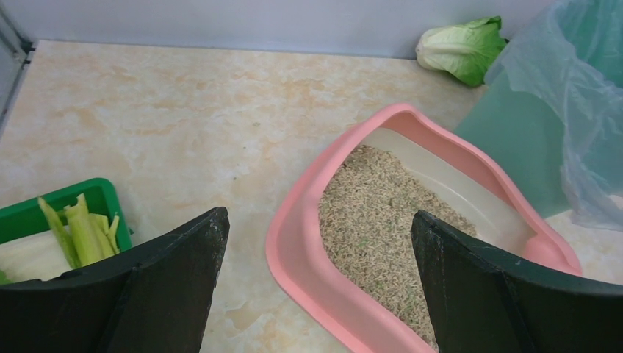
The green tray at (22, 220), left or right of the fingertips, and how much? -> left 32.4 centimeters
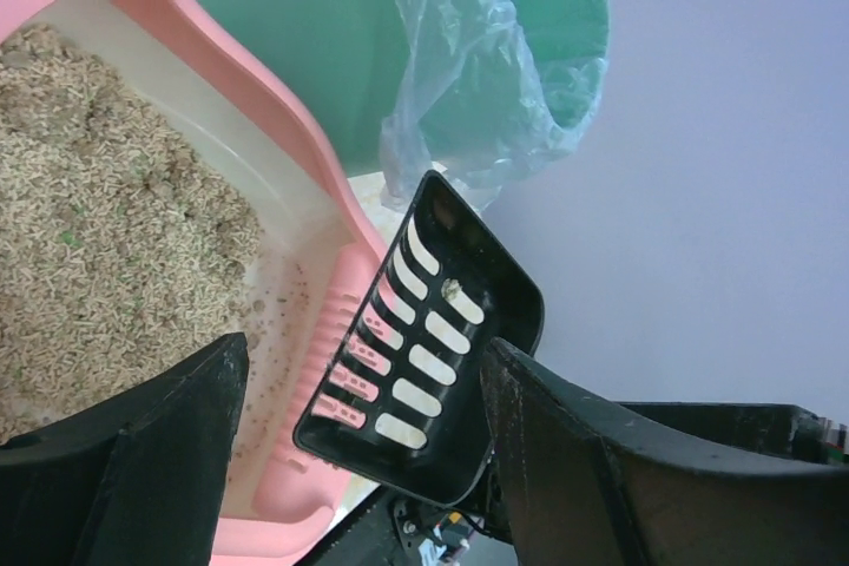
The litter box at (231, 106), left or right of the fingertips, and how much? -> left 8.8 centimeters
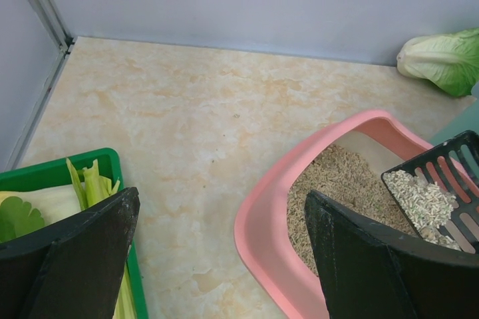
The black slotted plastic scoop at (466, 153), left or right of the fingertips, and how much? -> right 24.4 centimeters
